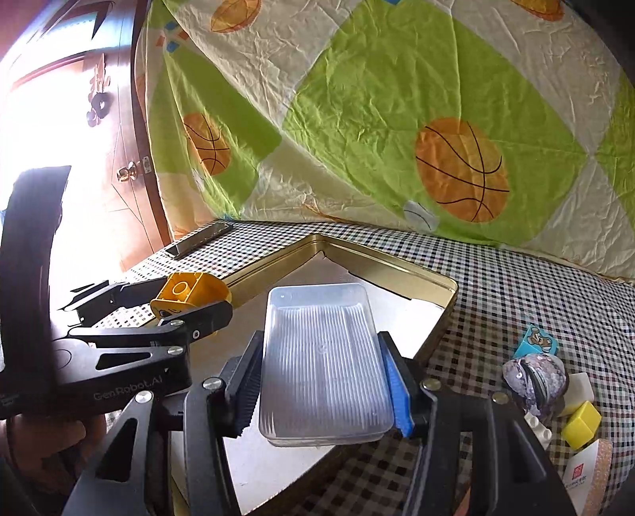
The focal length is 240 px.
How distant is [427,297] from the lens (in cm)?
23.9

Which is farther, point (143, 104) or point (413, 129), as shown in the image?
point (143, 104)

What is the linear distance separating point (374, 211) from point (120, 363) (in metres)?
0.422

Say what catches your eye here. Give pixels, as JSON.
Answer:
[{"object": "clear plastic box", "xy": [324, 365]}]

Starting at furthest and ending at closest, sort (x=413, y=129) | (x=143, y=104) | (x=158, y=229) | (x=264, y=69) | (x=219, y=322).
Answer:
(x=158, y=229)
(x=143, y=104)
(x=264, y=69)
(x=413, y=129)
(x=219, y=322)

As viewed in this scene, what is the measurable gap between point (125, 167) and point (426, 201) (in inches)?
32.74

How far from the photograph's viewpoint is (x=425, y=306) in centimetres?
24.2

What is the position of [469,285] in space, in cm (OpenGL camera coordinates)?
(19.5, -1.7, -27.8)

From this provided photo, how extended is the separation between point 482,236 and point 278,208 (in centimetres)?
39.5

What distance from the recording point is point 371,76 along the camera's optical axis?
26.8 cm

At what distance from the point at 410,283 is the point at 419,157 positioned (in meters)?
0.200

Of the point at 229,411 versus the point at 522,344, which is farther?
the point at 522,344

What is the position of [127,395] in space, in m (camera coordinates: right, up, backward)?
(-0.080, -0.051, -0.068)

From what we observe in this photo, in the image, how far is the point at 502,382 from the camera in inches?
6.15

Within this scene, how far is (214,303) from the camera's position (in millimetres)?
142

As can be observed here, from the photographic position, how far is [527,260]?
306mm

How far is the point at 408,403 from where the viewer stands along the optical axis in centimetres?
6.7

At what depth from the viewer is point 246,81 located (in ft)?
1.127
